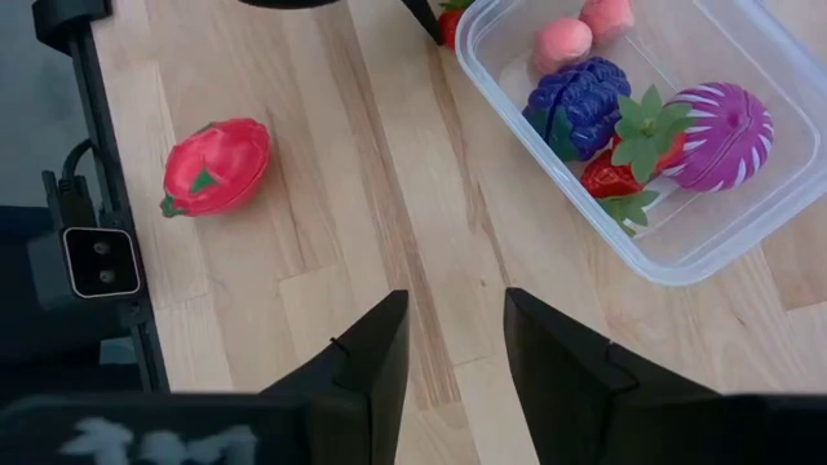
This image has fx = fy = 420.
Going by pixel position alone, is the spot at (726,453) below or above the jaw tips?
Below

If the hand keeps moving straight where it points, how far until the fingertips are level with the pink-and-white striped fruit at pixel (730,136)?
Approximately 103 millimeters

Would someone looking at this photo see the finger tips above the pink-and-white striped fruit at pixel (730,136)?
No

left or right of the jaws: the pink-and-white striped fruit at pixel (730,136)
Right

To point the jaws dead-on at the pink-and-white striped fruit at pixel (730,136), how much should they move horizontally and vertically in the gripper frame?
137 millimeters to the right / 31 millimeters up

